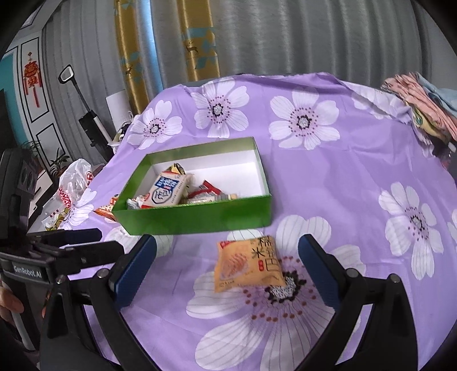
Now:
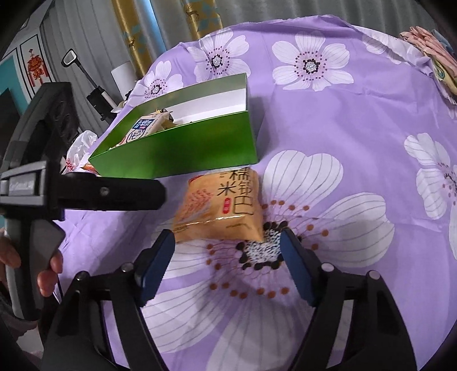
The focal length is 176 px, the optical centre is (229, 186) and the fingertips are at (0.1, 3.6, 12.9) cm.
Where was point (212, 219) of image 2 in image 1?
[253, 275]
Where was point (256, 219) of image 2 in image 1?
[280, 272]
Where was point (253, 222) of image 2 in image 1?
[279, 275]
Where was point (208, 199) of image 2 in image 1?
[246, 261]
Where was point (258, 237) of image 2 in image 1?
[282, 283]
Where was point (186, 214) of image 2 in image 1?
[231, 272]
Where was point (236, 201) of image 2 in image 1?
[267, 262]
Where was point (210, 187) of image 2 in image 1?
[244, 252]
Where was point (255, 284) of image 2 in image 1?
[281, 311]
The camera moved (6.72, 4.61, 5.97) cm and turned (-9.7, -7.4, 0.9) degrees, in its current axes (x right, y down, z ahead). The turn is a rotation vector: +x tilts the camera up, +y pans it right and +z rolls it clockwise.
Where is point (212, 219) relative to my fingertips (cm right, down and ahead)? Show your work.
In image 1: (253, 275)
Lens distortion: large, but it has little effect on this depth
Corrected for the turn = (253, 275) rotated by (9.7, 7.4, -0.9) degrees = (275, 241)
Parallax in x = 275 - 212 = 63 px
Pixels from centre = 275 - 229 = 46 px
Depth = (focal length × move right - pixels from centre × move ahead) / parallax = (176 × 6.72 - 46 × 5.97) / 63 = (1182.72 - 274.62) / 63 = 908.1 / 63 = 14.4 cm
Right of the camera = (x - centre x) × depth / focal length = (212 - 229) × 14.4 / 176 = -1.4 cm
Down from the camera = (y - centre y) × depth / focal length = (219 - 186) × 14.4 / 176 = 2.7 cm
Offset = (right, down, depth) - fingertips = (-1.4, 2.7, 14.4) - (0.1, 3.6, 12.9) = (-1.5, -0.9, 1.5) cm
Would closing now pinch that exact spot? no
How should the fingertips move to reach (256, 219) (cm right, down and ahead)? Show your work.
In image 1: (280, 272)
Lens distortion: too large to triangulate
Depth by eye ≈ 13.5 cm
Right of the camera = (x - centre x) × depth / focal length = (256 - 229) × 13.5 / 176 = 2.1 cm
Down from the camera = (y - centre y) × depth / focal length = (219 - 186) × 13.5 / 176 = 2.5 cm
Offset = (right, down, depth) - fingertips = (2.1, 2.5, 13.5) - (0.1, 3.6, 12.9) = (2.0, -1.1, 0.6) cm
Would closing now pinch that exact spot? maybe
